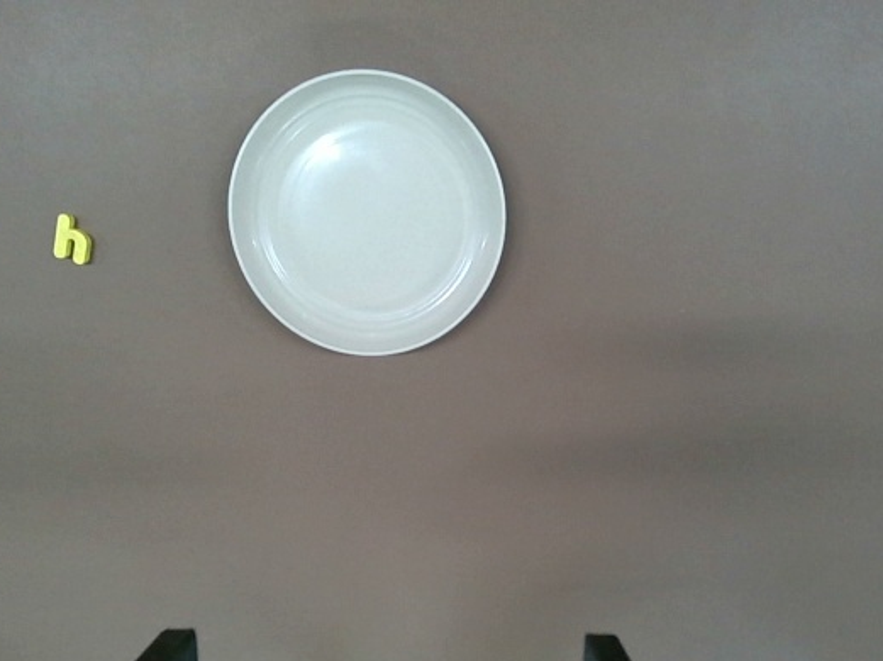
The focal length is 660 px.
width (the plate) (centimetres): 19.7
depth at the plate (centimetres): 48.6
